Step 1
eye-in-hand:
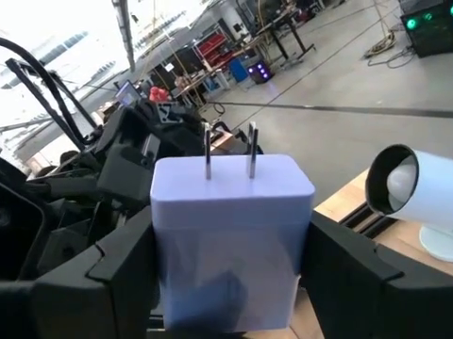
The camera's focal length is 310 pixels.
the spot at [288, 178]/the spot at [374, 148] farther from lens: spot at [374, 148]
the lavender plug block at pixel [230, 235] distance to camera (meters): 0.1
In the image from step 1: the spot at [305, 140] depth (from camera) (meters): 3.3
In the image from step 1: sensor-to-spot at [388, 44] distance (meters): 4.1
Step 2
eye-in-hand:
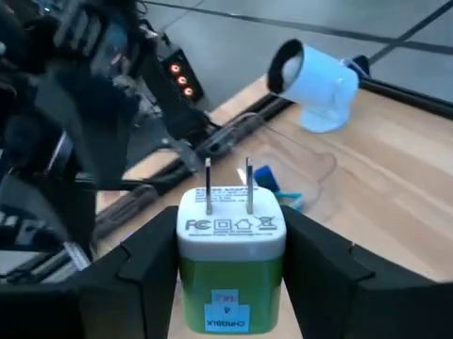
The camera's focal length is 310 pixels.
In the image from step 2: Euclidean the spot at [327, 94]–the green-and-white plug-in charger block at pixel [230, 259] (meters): 0.6
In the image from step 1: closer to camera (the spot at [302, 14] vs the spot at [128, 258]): spot at [128, 258]
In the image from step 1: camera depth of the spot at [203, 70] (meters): 5.6
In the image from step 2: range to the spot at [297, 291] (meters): 0.1
